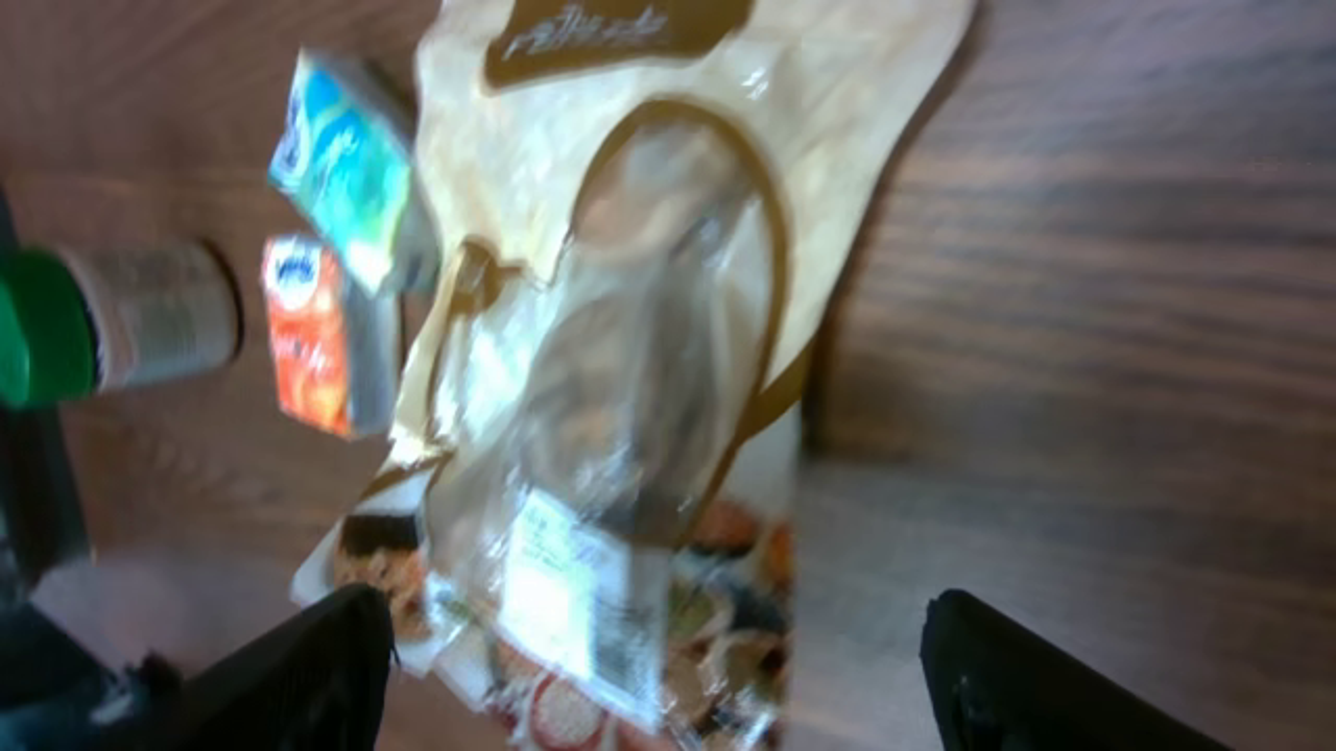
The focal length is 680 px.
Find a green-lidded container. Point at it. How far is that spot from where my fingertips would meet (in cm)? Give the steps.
Where the fingertips would meet: pixel (660, 620), depth ≈ 9.5 cm
Green-lidded container: pixel (49, 336), depth ≈ 27.0 cm
Ahead = object depth - fingertip depth = 27.0 - 9.5 = 17.5 cm
Right of the fingertips ≈ -24.7 cm
Down from the fingertips ≈ -4.9 cm
Straight-line distance = sqrt(ahead^2 + right^2 + down^2) = sqrt(17.5^2 + (-24.7)^2 + (-4.9)^2) = 30.7 cm
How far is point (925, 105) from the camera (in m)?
0.153
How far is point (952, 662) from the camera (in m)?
0.085
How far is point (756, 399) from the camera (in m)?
0.155
